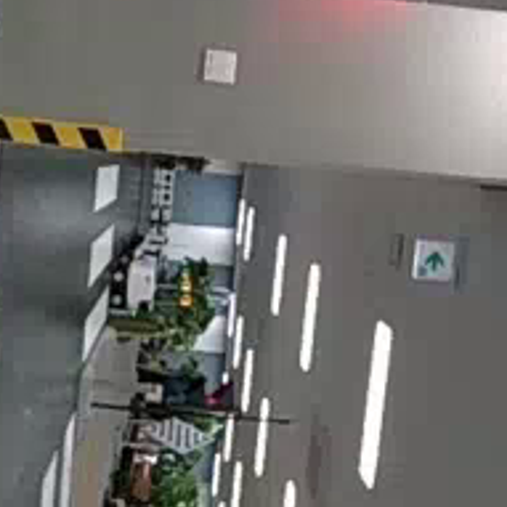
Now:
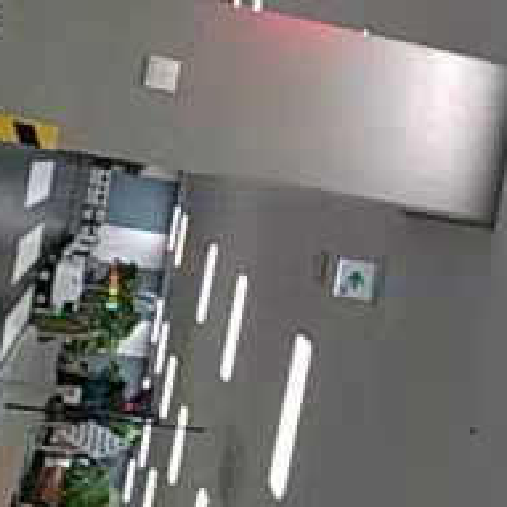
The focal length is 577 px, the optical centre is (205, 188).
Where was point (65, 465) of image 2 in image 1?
[152, 461]
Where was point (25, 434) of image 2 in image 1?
[112, 431]
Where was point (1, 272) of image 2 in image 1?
[77, 275]
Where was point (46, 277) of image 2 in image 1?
[120, 278]
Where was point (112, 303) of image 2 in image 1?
[186, 301]
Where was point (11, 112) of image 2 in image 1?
[76, 119]
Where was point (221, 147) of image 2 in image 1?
[285, 135]
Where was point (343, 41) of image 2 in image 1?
[404, 13]
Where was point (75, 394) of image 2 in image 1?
[157, 391]
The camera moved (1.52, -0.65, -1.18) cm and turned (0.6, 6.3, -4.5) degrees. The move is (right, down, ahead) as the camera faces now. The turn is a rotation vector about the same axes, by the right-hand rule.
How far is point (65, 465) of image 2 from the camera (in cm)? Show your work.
Match in image 1: (152, 461)
Lens distortion: small
With the camera's turn undone = (152, 461) rotated by (-0.6, -6.3, 4.5) degrees = (65, 466)
Parallax in y = 466 - 465 = 1 px, too small to triangulate
Depth: about 762.7 cm
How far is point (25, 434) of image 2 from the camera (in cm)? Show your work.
Match in image 1: (112, 431)
Lens distortion: small
With the camera's turn undone = (112, 431) rotated by (-0.6, -6.3, 4.5) degrees = (25, 434)
Parallax in x = 25 - 25 = 0 px, too small to triangulate
Depth: about 707.2 cm
